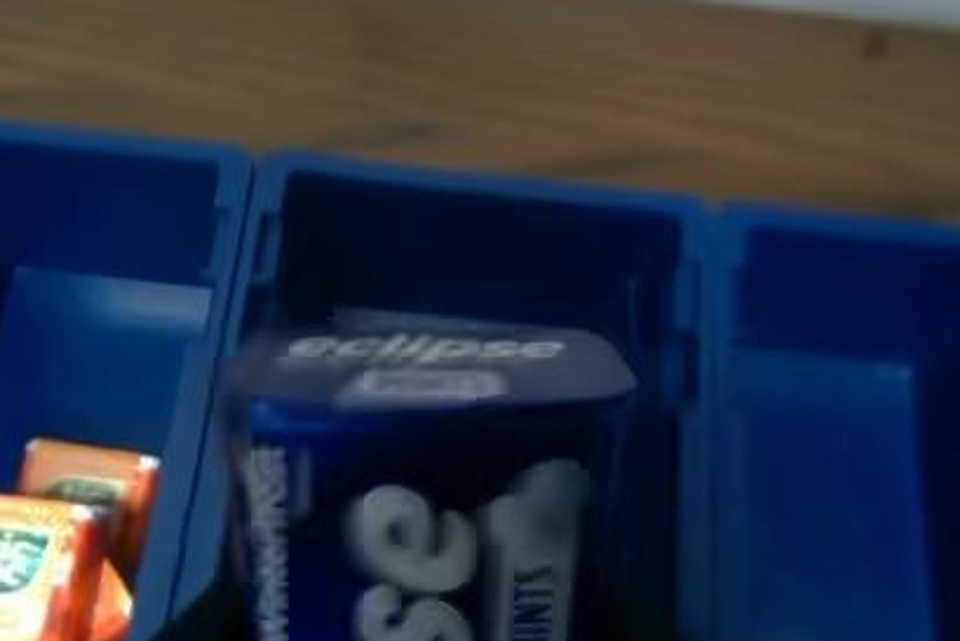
What is the Euclidean distance from the gripper fingertips to the dark blue mint tin seen at (437,529)? Report lengths in cm. A rough figure will do.
Answer: 3cm.
